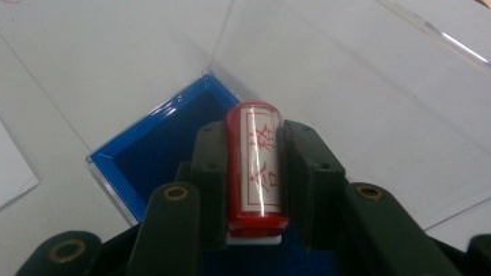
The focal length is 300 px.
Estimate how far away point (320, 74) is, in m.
0.201
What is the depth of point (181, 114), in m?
0.166
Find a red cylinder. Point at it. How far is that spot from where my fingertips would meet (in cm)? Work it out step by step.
Where the fingertips would meet: at (251, 147), depth ≈ 11.2 cm
Red cylinder: at (257, 220), depth ≈ 8.5 cm
Forward = object depth − fingertip depth = 8.5 − 11.2 = -2.7 cm
Right of the fingertips ≈ 0.0 cm
Down from the fingertips ≈ 1.9 cm
Total distance = √(forward² + right² + down²) = √((-2.7)² + 0.0² + 1.9²) = 3.3 cm
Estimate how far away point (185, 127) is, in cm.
16.3
